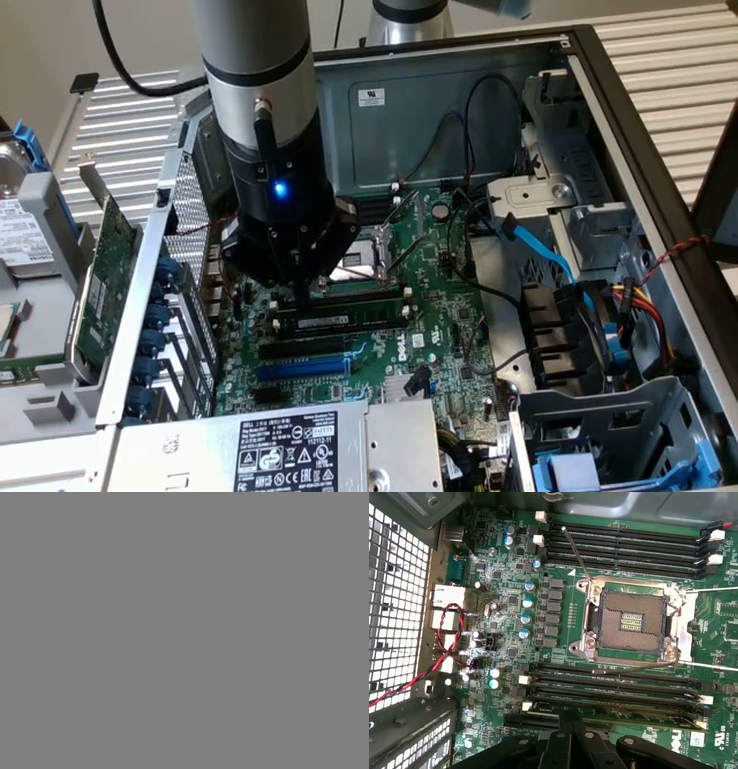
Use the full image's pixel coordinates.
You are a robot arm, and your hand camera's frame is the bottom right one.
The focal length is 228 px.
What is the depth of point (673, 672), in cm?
19.8
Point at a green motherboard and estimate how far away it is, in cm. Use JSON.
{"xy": [507, 607], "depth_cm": 20.2}
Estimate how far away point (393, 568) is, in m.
0.133
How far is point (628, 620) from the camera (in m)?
0.199
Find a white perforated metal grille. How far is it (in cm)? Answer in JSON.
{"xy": [398, 596], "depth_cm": 13.9}
